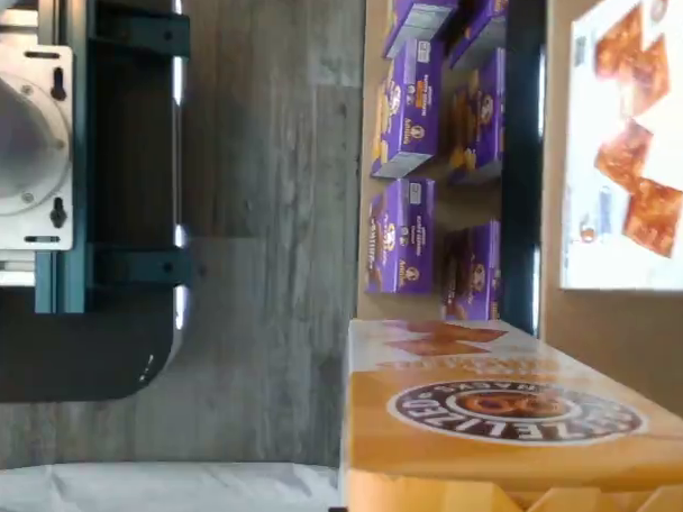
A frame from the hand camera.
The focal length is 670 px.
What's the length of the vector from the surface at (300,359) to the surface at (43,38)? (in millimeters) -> Approx. 588 mm
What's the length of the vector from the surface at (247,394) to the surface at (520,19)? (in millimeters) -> Approx. 767 mm
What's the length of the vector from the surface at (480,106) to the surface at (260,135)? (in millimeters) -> Approx. 355 mm
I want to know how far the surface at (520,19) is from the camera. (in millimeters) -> Approx. 413 mm
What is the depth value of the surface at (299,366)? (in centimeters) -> Approx. 105.6 cm
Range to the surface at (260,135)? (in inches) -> Approx. 42.1 in
